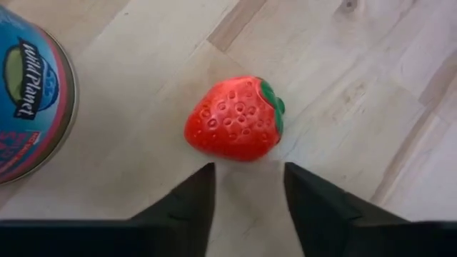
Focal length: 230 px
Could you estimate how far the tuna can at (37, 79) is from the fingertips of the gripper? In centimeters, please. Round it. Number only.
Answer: 10
